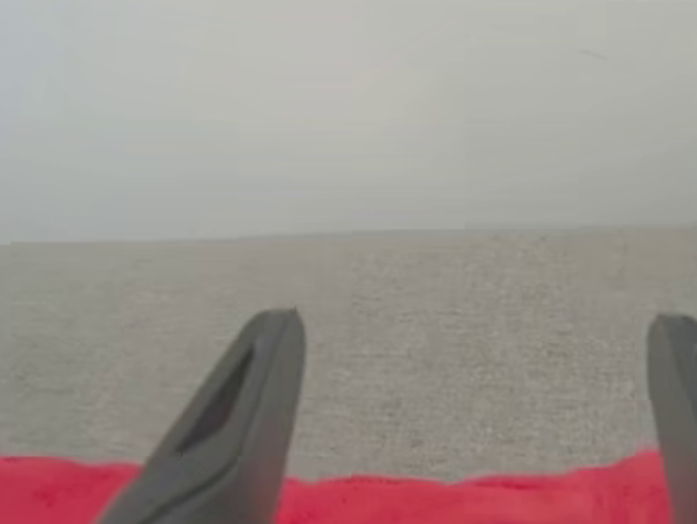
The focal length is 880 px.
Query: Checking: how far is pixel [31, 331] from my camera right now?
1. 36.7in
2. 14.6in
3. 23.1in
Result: 2. 14.6in
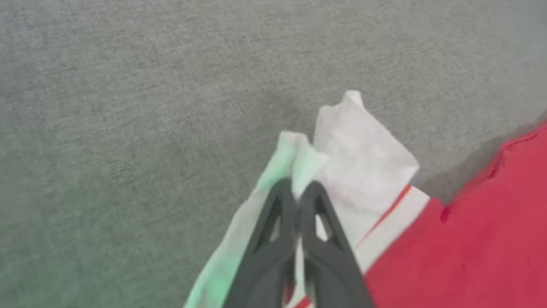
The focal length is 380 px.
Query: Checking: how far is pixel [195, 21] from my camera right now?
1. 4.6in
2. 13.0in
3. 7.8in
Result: 3. 7.8in
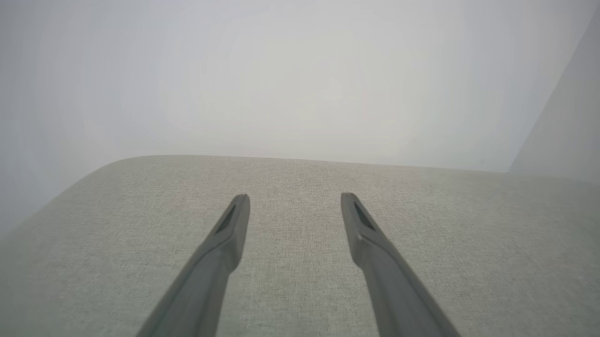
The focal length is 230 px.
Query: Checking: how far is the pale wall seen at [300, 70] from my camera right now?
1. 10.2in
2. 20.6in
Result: 2. 20.6in
